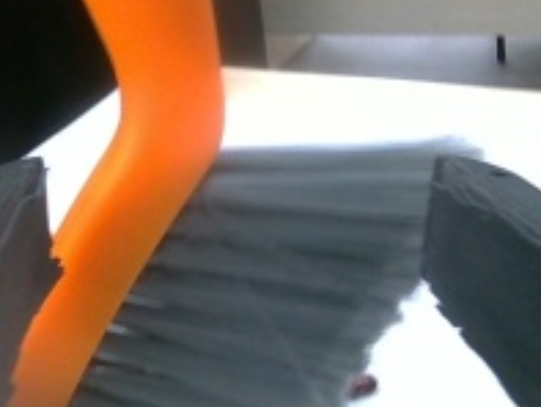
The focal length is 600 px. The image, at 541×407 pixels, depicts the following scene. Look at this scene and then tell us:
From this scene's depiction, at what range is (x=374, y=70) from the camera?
6.108 ft

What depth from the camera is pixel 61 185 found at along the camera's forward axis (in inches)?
17.64

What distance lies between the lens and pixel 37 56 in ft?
4.329

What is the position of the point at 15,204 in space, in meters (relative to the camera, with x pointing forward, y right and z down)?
(0.084, -0.038, 0.000)

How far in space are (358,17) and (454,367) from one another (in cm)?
139.6

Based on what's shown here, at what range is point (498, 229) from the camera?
86 millimetres

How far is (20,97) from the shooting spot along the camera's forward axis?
51.32 inches

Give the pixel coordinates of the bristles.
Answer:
[262,284]

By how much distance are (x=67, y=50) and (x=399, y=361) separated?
4.291 feet

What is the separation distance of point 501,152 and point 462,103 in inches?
3.78

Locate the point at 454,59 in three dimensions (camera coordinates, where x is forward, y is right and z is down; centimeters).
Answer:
(182.8, 53.4, -42.9)

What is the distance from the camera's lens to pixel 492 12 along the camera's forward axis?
139.1 cm

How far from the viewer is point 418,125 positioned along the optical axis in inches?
17.75

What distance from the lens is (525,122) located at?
0.434 meters
